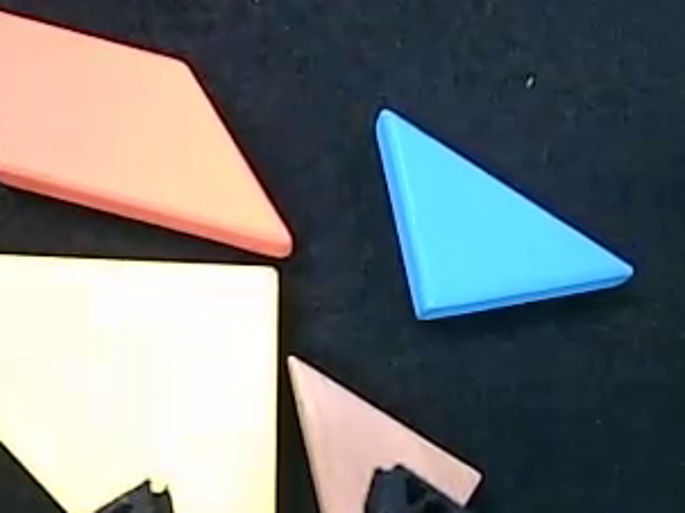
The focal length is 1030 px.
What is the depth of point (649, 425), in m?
0.169
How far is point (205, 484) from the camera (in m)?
0.158
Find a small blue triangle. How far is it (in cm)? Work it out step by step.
Location: (479, 246)
Edge pixels: (425, 319), (510, 187)
Size in pixels = sqrt((510 - 425)^2 + (319 - 187)^2) = 157 px
True size: about 2.5 cm
Distance from the camera = focal length * true size / size in pixels = 1030 * 2.5 / 157 = 16.4 cm
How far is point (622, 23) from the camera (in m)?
0.179
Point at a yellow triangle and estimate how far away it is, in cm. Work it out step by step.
Location: (121, 375)
Edge pixels: (46, 487), (274, 272)
Size in pixels = sqrt((274 - 46)^2 + (487 - 272)^2) = 313 px
True size: about 4.8 cm
Distance from the camera = focal length * true size / size in pixels = 1030 * 4.8 / 313 = 15.8 cm
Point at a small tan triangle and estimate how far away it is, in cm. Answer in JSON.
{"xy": [352, 439], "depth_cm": 15.9}
